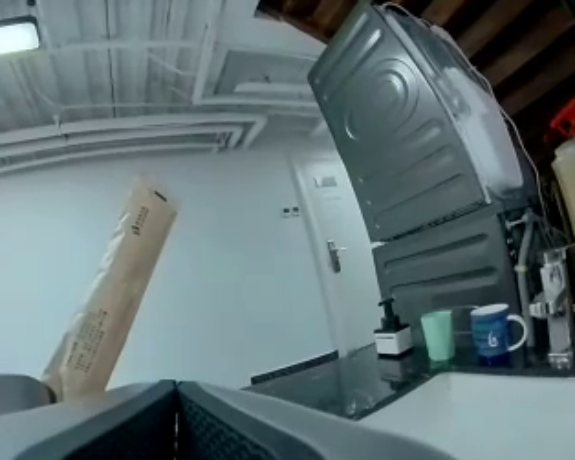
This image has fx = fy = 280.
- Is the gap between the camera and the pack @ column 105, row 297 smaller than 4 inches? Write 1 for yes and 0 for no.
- 0
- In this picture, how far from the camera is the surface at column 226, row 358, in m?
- Its depth is about 2.100 meters.
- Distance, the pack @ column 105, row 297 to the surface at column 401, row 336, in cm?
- Close to 69.7 centimeters.
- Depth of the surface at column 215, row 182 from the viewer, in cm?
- It's 251.9 centimeters away.
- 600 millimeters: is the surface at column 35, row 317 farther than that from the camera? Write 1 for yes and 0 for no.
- 1
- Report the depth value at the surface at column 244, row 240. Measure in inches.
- I'd estimate 97.5 inches.
